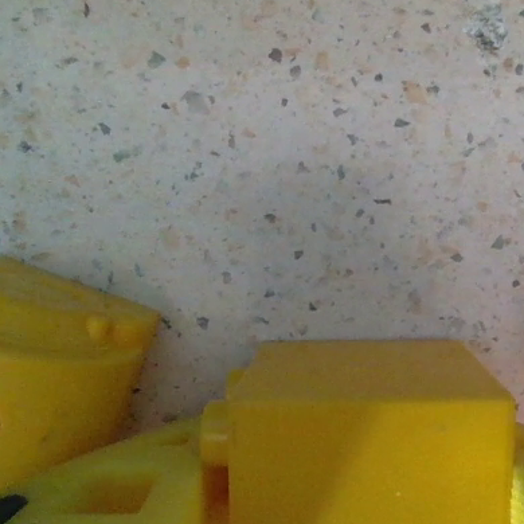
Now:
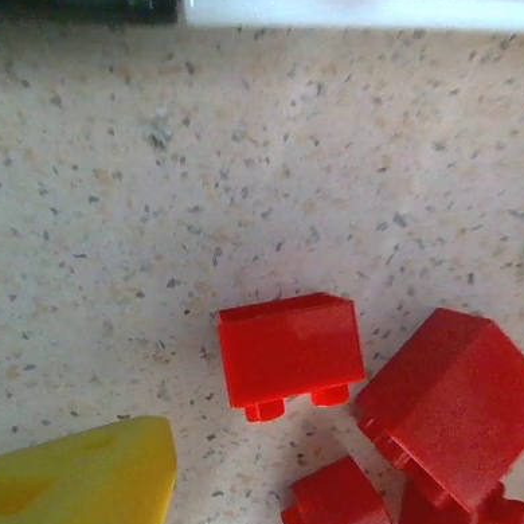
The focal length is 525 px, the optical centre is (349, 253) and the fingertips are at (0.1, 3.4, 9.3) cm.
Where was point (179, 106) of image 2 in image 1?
out of view
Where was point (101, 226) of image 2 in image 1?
[410, 160]
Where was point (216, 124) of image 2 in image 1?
out of view
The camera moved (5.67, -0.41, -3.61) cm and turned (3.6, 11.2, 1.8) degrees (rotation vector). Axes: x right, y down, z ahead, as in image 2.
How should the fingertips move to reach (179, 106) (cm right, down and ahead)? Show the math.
In image 1: out of view, so can't triangulate
Estimated depth ≈ 14.2 cm
Right of the camera = (x - centre x) × depth / focal length = (179 - 349) × 14.2 / 525 = -4.6 cm
Down from the camera = (y - centre y) × depth / focal length = (106 - 253) × 14.2 / 525 = -4.0 cm
From the fingertips = (right, down, depth) - fingertips = (-4.6, -4.0, 14.2) - (0.1, 3.4, 9.3) = (-4.7, -7.4, 4.9) cm
If I closed now, would that point be between the fingertips? no
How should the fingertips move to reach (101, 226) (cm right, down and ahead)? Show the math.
In image 1: (410, 160)
Lens distortion: small
Without the rotation = (410, 160) rotated by (-3.6, -11.2, -1.8) degrees = (305, 194)
Parallax in x = 305 - 101 = 204 px
Pixels from centre = 305 - 349 = -44 px
Depth = (focal length × move right - pixels from centre × move ahead) / parallax = (525 × 5.67 - (-44) × (-3.61)) / 204 = (2976.75 - 158.84) / 204 = 2817.91 / 204 = 13.8 cm
Right of the camera = (x - centre x) × depth / focal length = (101 - 349) × 13.8 / 525 = -6.5 cm
Down from the camera = (y - centre y) × depth / focal length = (226 - 253) × 13.8 / 525 = -0.7 cm
From the fingertips = (right, down, depth) - fingertips = (-6.5, -0.7, 13.8) - (0.1, 3.4, 9.3) = (-6.6, -4.1, 4.5) cm
If I closed now, would that point be between the fingertips? no
